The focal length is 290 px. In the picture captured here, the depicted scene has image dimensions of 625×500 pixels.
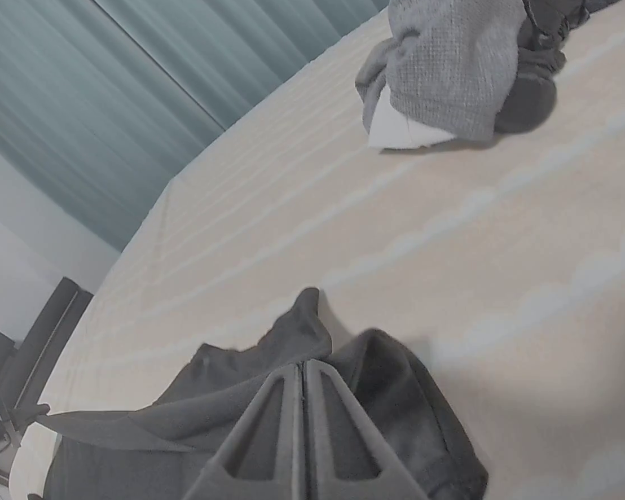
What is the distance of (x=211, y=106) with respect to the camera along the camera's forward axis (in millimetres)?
1363

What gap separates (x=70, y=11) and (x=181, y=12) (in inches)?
25.82

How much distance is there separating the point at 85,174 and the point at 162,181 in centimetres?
63.3

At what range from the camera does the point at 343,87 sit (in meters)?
0.490

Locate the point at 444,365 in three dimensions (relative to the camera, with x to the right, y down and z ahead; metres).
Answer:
(0.064, 0.057, 0.133)

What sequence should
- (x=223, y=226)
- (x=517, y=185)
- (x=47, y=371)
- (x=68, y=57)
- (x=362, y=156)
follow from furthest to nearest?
1. (x=47, y=371)
2. (x=68, y=57)
3. (x=223, y=226)
4. (x=362, y=156)
5. (x=517, y=185)

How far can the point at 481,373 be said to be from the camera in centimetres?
12.0

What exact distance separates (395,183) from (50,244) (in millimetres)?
2453

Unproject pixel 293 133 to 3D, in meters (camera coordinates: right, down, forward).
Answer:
(-0.033, -0.208, 0.496)

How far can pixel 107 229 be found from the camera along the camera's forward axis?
2.057 metres

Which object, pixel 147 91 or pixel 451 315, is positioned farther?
pixel 147 91

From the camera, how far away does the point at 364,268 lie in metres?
0.205

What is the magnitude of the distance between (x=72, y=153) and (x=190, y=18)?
4.139 ft

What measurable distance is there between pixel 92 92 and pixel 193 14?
0.789 meters

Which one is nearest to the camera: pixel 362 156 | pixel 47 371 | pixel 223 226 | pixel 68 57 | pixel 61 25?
pixel 362 156

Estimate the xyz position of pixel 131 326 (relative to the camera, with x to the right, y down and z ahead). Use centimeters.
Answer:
(-30.4, 13.6, 44.1)

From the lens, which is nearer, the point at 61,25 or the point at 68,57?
the point at 61,25

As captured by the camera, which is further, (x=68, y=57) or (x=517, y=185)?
(x=68, y=57)

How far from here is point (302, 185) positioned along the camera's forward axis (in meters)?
0.344

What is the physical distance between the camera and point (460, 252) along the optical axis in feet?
0.534

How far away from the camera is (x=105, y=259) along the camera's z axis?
6.885 feet

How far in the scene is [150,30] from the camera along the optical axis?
1052 millimetres
